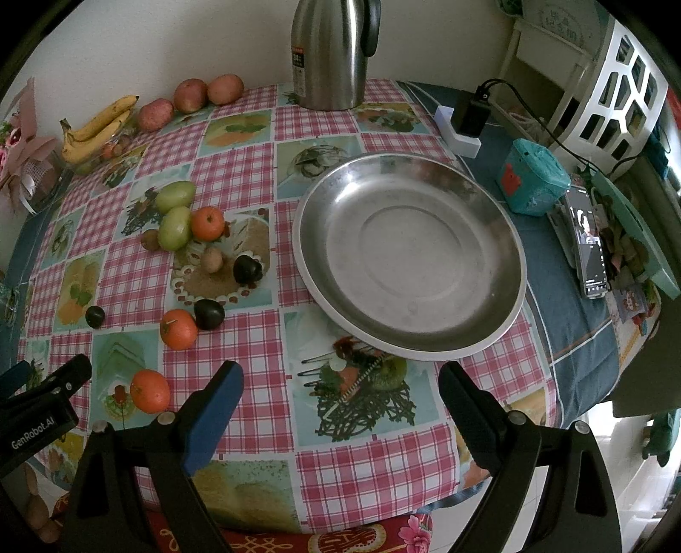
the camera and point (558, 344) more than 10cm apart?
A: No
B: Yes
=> B: Yes
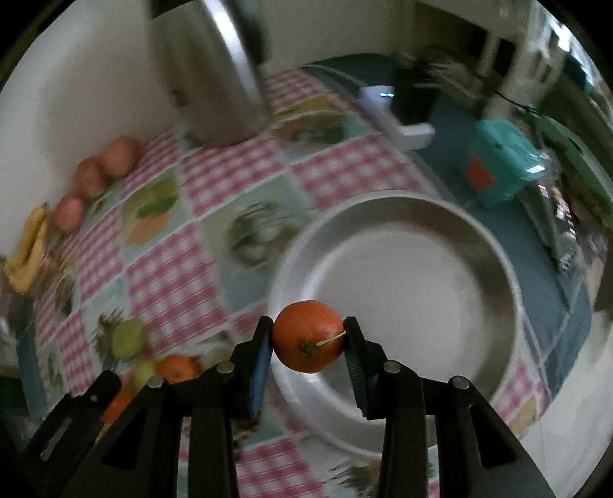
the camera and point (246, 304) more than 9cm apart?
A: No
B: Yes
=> B: Yes
